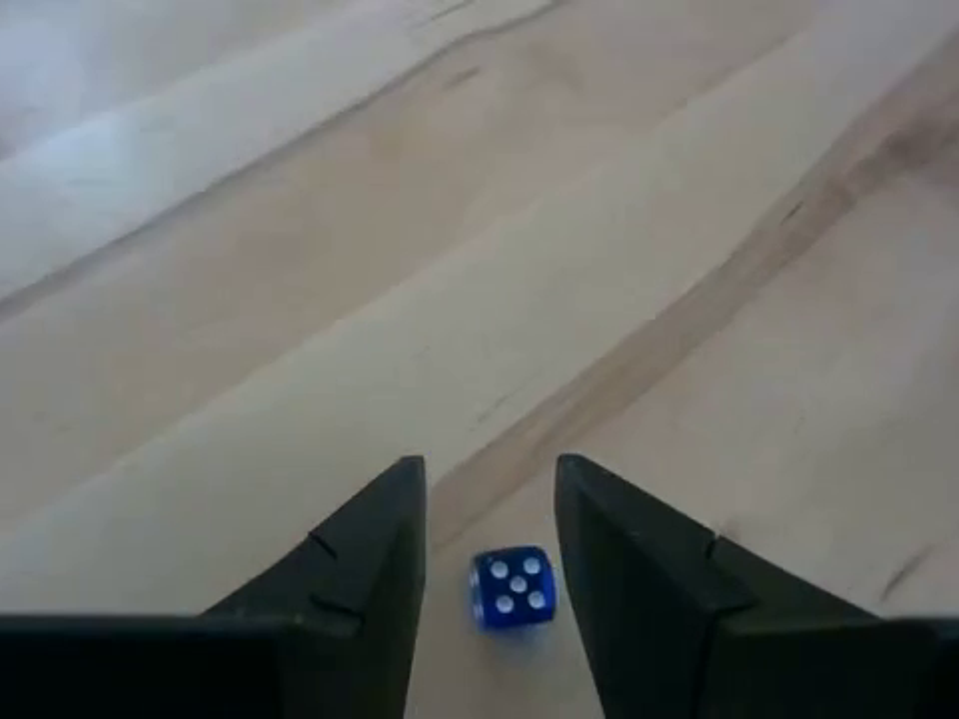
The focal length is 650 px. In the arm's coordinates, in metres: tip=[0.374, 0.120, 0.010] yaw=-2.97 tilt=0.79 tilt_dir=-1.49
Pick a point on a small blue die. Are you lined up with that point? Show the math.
Small blue die: pixel (512, 588)
Where the gripper would land if lowered straight down: (474, 514)
Gap right in the image ≈ 0.005 m
Gap up in the image ≈ -0.016 m
Image right, in the arm's axes = (cos(yaw), sin(yaw)) = (cos(-2.97), sin(-2.97)) = (-0.985, -0.171)
Image up, in the arm's axes = (-sin(yaw), cos(yaw)) = (0.171, -0.985)
Move = gap right · image right + gap up · image up = 0.005 · (-0.985, -0.171) + (-0.016) · (0.171, -0.985) = (-0.008, 0.015) m
New position = tip + move = (0.374, 0.120) + (-0.008, 0.015) = (0.366, 0.135) m
Length of the move = √((-0.008)² + 0.015²) = 0.017 m
Lined up (within 0.02 m)? 0.017 < 0.02, so yes
